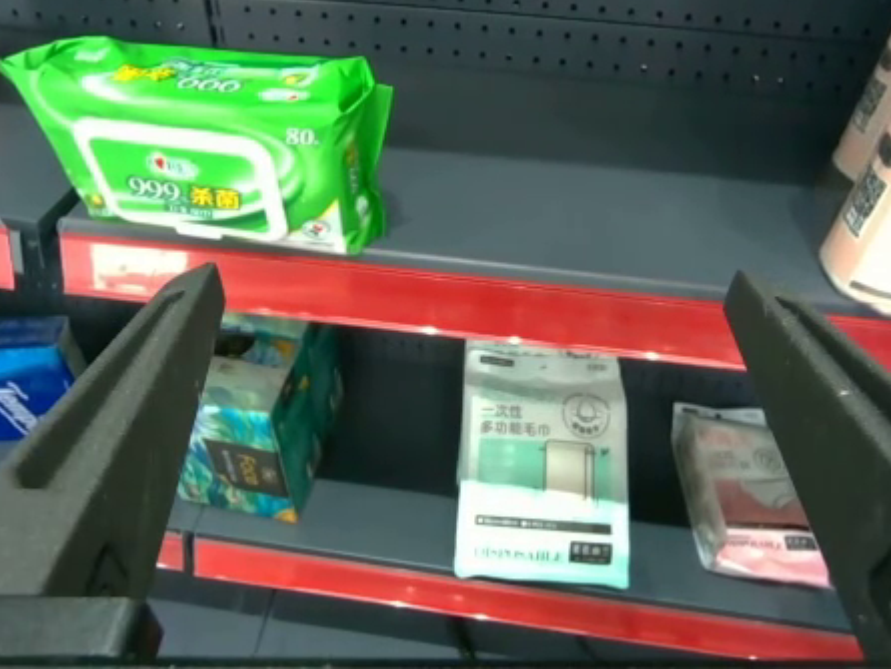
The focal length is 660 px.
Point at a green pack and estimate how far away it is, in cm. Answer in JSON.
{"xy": [219, 141], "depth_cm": 32.0}
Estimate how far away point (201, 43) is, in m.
0.59
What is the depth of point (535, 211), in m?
0.43
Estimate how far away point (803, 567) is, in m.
0.63
